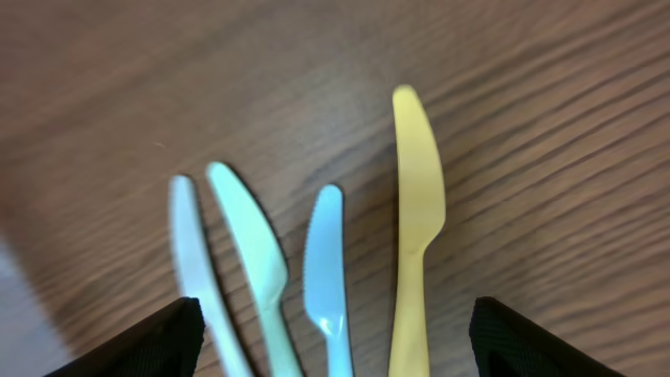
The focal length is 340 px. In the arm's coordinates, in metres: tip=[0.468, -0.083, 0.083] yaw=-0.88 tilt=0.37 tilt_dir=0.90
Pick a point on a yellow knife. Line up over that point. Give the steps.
Yellow knife: at (422, 208)
Where the gripper would land: (345, 242)
Offset right in the picture ≈ 0.039 m
Offset up in the picture ≈ 0.019 m
Picture right, in the arm's axes = (cos(yaw), sin(yaw)) = (cos(-0.88), sin(-0.88)) = (0.637, -0.771)
Picture up, in the arm's axes = (-sin(yaw), cos(yaw)) = (0.771, 0.637)
Move = offset right × picture right + offset up × picture up = 0.039 × (0.637, -0.771) + 0.019 × (0.771, 0.637) = (0.039, -0.018) m
New position = tip + move = (0.468, -0.083) + (0.039, -0.018) = (0.507, -0.101) m
Distance to move = √(0.039² + (-0.018)²) = 0.043 m
Lined up to begin with (within 0.02 m)? 0.043 ≥ 0.02, so no
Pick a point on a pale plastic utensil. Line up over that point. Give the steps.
Pale plastic utensil: at (325, 263)
Where the gripper would land: (345, 242)
Offset right in the picture ≈ -0.011 m
Offset up in the picture ≈ -0.012 m
Picture right, in the arm's axes = (cos(yaw), sin(yaw)) = (cos(-0.88), sin(-0.88)) = (0.637, -0.771)
Picture up, in the arm's axes = (-sin(yaw), cos(yaw)) = (0.771, 0.637)
Move = offset right × picture right + offset up × picture up = -0.011 × (0.637, -0.771) + (-0.012) × (0.771, 0.637) = (-0.016, 0.001) m
New position = tip + move = (0.468, -0.083) + (-0.016, 0.001) = (0.452, -0.082) m
Distance to move = √((-0.016)² + 0.001²) = 0.016 m
Lined up to begin with (within 0.02 m)? 0.016 < 0.02, so yes
